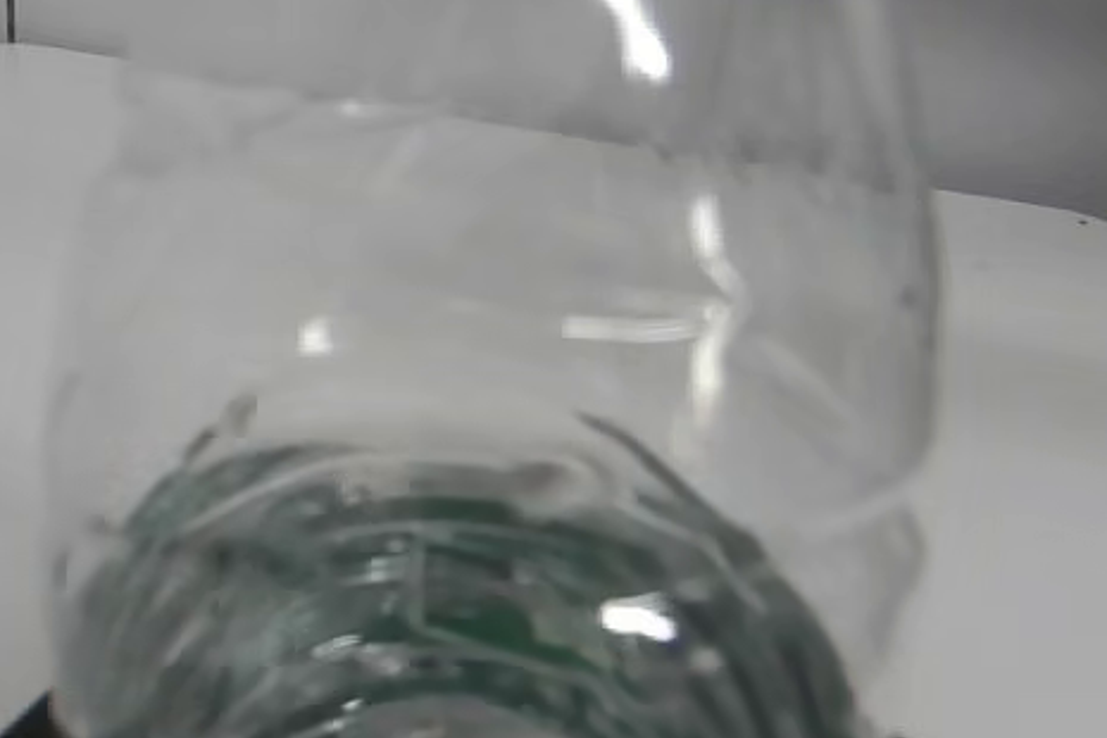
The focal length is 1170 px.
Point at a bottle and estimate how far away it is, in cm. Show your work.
Pixel: (491, 417)
Endpoints: (53, 399), (932, 399)
Apparent size = 932 - 53 = 879 px
True size ~ 24.3 cm
Depth = focal length * true size / apparent size = 1170 * 24.3 / 879 = 32.3 cm
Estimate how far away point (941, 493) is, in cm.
29.4
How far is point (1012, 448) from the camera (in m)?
0.319
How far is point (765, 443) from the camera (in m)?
0.304
